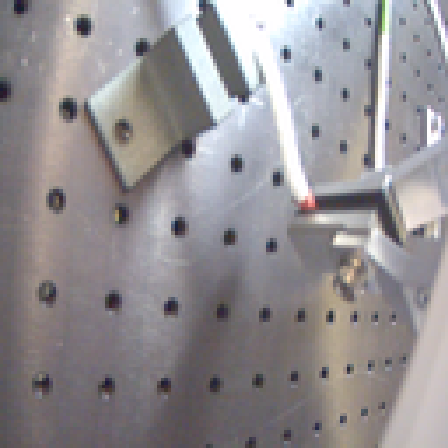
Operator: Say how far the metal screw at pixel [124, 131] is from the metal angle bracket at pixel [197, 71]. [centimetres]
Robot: 3.7
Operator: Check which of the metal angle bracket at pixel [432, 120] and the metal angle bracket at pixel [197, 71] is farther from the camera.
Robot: metal angle bracket at pixel [432, 120]
